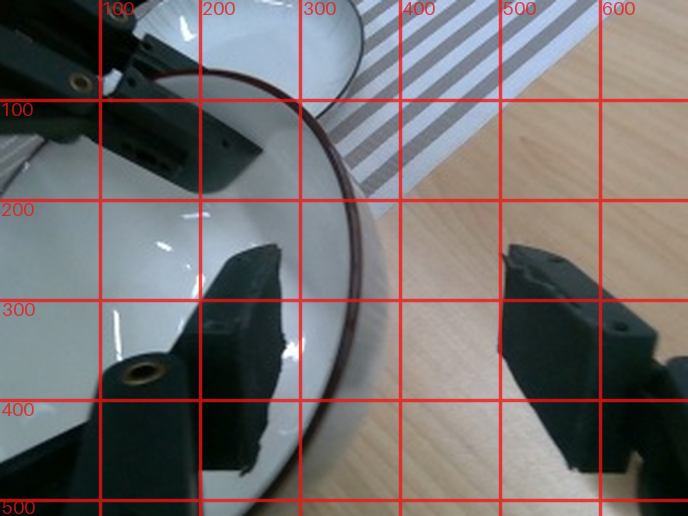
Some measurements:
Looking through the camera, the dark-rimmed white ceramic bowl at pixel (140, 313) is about 0.165 m away.
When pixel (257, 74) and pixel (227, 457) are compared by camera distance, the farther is pixel (257, 74).
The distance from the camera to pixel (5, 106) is 0.106 m.
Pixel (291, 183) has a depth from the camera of 0.140 m.
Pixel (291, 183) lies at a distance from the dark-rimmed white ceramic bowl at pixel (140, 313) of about 0.071 m.
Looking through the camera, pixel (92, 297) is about 0.160 m away.
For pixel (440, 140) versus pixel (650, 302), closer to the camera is pixel (650, 302).
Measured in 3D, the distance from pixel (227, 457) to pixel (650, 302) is 0.241 m.
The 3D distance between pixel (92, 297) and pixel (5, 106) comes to 0.072 m.
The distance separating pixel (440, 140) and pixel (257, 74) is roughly 0.141 m.
